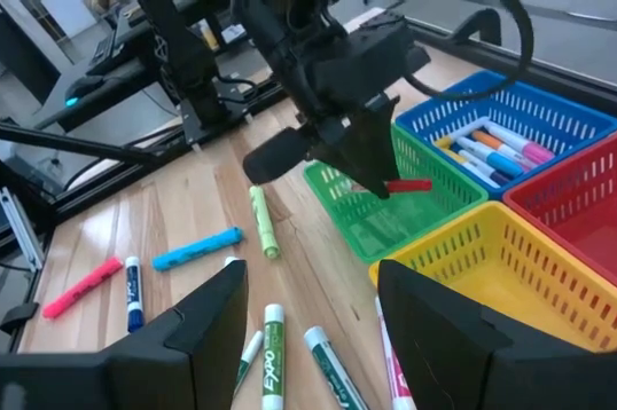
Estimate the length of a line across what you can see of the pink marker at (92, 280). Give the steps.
Actual span ~ 12.1 cm
Edges: (44, 317), (120, 260)
Apparent span = sqrt((120 - 44)**2 + (317 - 260)**2) = 95 px
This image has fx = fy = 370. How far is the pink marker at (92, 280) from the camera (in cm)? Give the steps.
Depth = focal length * actual span / apparent span = 370 * 12.1 / 95 = 47.1 cm
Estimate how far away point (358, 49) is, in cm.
24.7
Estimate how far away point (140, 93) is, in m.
1.042
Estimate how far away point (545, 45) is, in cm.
185.6
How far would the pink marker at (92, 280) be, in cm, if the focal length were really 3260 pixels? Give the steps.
Depth = focal length * actual span / apparent span = 3260 * 12.1 / 95 = 415.2 cm
